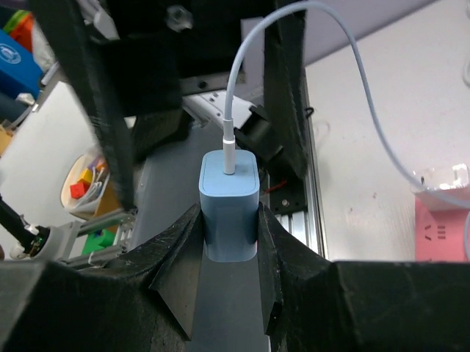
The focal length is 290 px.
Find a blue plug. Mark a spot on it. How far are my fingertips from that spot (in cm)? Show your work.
Where the fingertips would meet: pixel (230, 210), depth ~ 14.9 cm
Blue plug: pixel (229, 196), depth ~ 12.3 cm
Ahead = object depth - fingertip depth = 12.3 - 14.9 = -2.6 cm
Right of the fingertips ~ 0.0 cm
Down from the fingertips ~ -0.9 cm
Distance = sqrt(ahead**2 + right**2 + down**2) = sqrt((-2.6)**2 + 0.0**2 + (-0.9)**2) = 2.8 cm
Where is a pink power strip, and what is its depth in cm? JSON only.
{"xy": [439, 229], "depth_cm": 33.9}
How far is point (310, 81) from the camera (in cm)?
67.3
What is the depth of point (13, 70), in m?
2.19
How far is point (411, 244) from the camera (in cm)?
37.9
